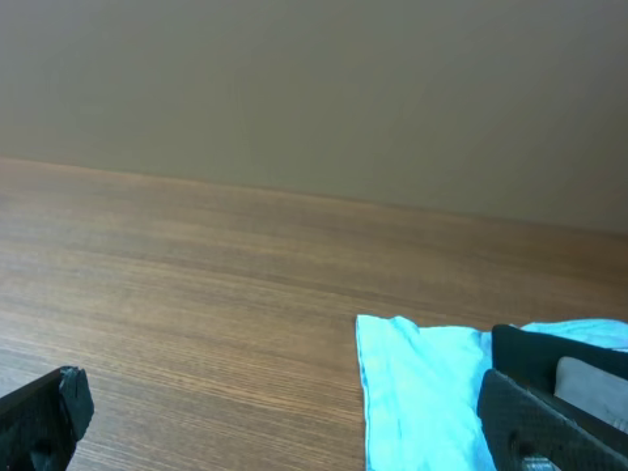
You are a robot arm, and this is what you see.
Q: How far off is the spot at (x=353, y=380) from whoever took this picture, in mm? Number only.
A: 336
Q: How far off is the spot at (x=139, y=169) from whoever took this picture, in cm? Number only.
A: 65.9
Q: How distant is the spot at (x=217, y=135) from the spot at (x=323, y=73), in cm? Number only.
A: 17.7
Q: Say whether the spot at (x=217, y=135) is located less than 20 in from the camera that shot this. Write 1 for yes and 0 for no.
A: 0
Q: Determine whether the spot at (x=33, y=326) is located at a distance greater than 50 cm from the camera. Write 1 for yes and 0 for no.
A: 0
